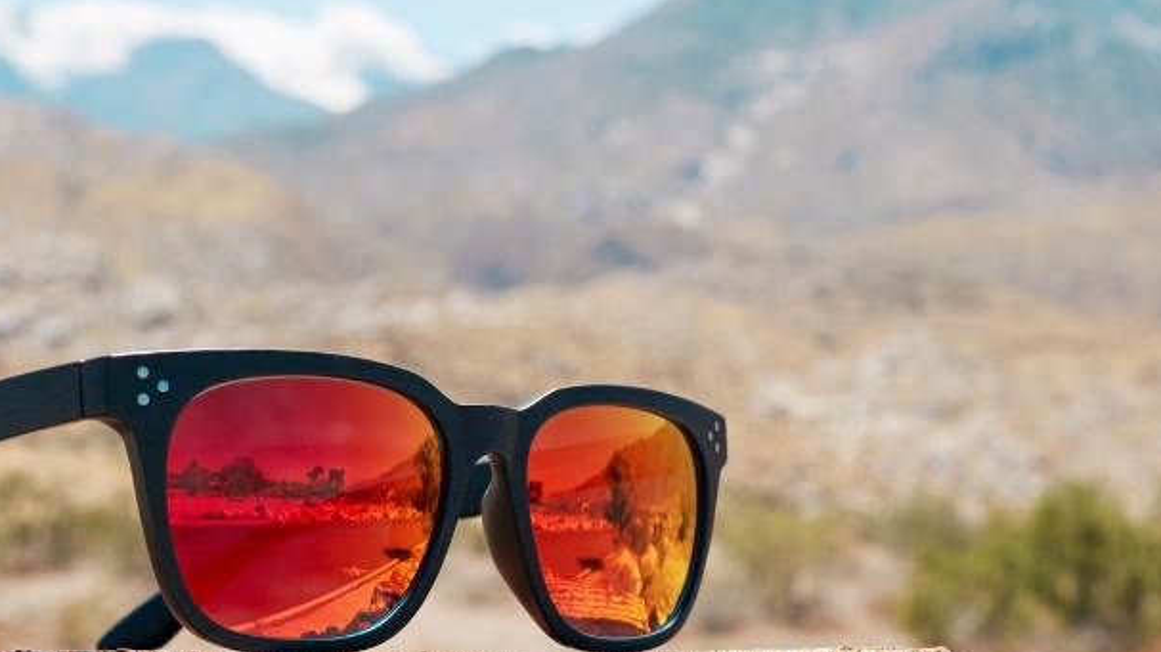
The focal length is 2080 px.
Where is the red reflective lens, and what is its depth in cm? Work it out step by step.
Pixel: (301, 503)
Opposite edges: (173, 543), (438, 461)
Size in pixels = √((438 - 173)² + (543 - 461)²) = 277 px
Physical size ≈ 4.9 cm
Distance = focal length × physical size / size in pixels = 2080 × 4.9 / 277 = 36.8 cm
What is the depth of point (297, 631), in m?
0.363
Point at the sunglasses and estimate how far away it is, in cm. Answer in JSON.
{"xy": [347, 490], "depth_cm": 37.5}
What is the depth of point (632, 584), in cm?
42.3
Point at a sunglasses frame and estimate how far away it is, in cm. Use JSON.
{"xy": [194, 373], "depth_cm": 35.1}
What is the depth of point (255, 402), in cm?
36.2
